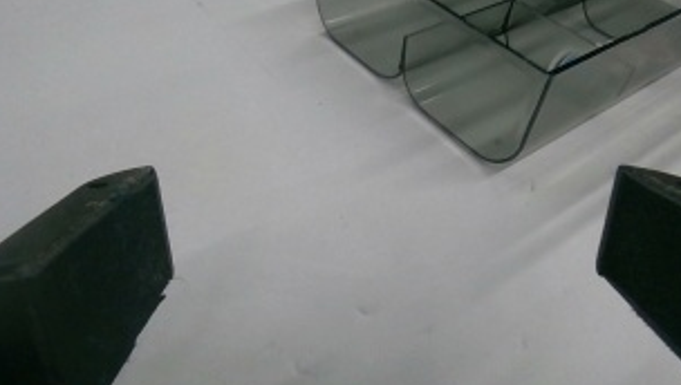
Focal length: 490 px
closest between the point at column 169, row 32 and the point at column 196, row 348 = point at column 196, row 348
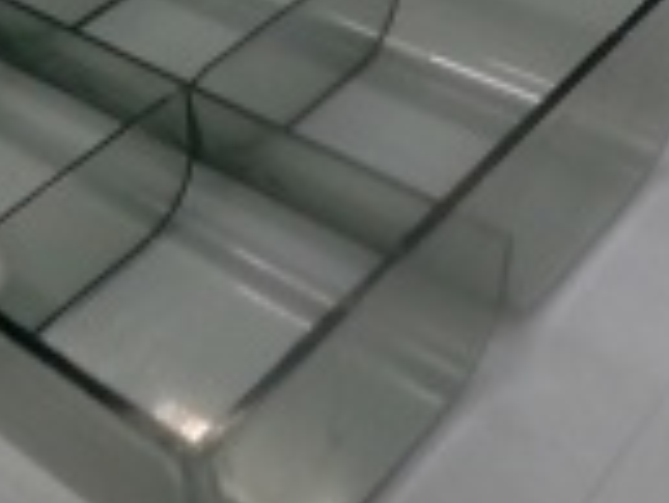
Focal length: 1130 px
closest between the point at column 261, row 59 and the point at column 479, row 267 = point at column 479, row 267
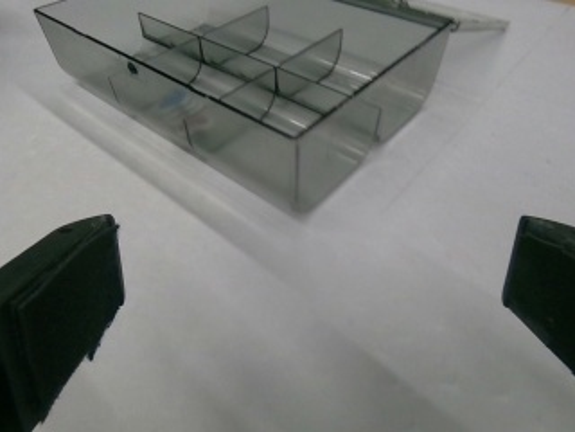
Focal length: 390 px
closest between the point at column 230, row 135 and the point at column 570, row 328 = point at column 570, row 328
